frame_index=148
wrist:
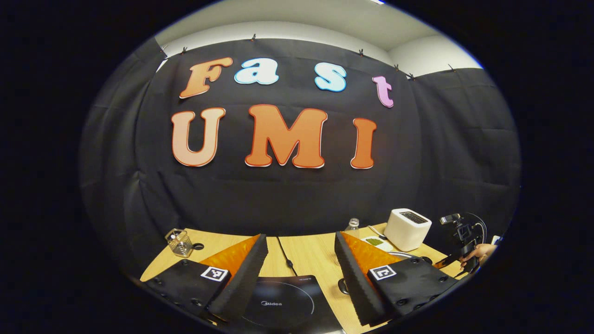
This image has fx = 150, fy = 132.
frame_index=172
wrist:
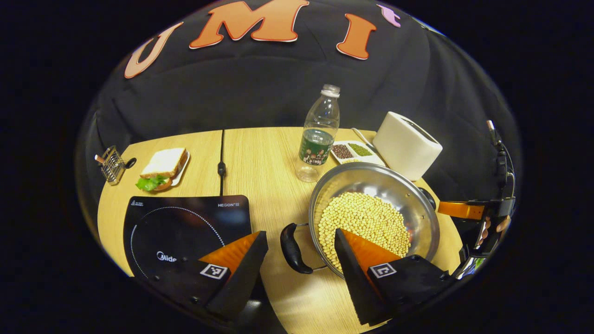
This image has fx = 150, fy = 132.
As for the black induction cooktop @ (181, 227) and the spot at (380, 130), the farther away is the spot at (380, 130).
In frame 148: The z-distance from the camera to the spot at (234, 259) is 9.0 centimeters.
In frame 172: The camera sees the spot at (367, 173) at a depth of 28.2 centimeters.
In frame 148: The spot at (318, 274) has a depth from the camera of 36.2 centimeters.
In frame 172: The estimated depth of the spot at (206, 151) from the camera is 35.9 centimeters.
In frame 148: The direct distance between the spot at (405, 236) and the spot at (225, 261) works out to 64.6 centimeters.
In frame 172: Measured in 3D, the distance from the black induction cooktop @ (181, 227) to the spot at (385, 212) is 38.6 centimeters.
